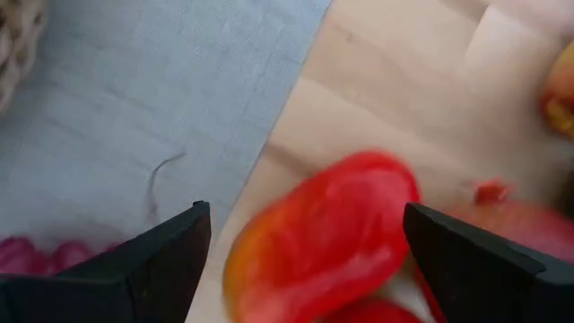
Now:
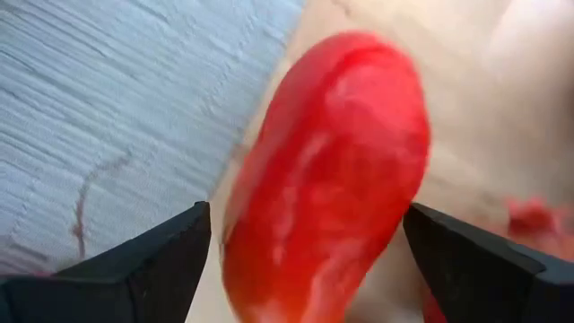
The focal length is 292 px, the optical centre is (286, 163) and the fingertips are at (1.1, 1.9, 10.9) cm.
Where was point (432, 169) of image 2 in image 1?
[419, 159]
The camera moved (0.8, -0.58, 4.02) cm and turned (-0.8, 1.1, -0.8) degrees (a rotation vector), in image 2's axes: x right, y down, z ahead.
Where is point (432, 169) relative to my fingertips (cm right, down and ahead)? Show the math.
In image 1: (419, 159)
Lens distortion: small
Without the rotation = (419, 159) rotated by (0.8, -1.1, 0.8) degrees = (412, 157)
Shift in x = 412 − 432 = -20 px
Pixels from centre = 412 − 286 = 126 px
Depth = (focal length × move right − pixels from centre × move ahead) ÷ shift = (292 × 0.8 − 126 × 4.02) ÷ (-20) = (233.6 − 506.52) ÷ (-20) = -272.92 ÷ (-20) = 13.6 cm
Right of the camera = (x − centre x) × depth ÷ focal length = (432 − 286) × 13.6 ÷ 292 = 6.8 cm
Down from the camera = (y − centre y) × depth ÷ focal length = (169 − 163) × 13.6 ÷ 292 = 0.3 cm
Offset = (right, down, depth) − fingertips = (6.8, 0.3, 13.6) − (1.1, 1.9, 10.9) = (5.7, -1.6, 2.7) cm
Would closing now pinch that exact spot? no
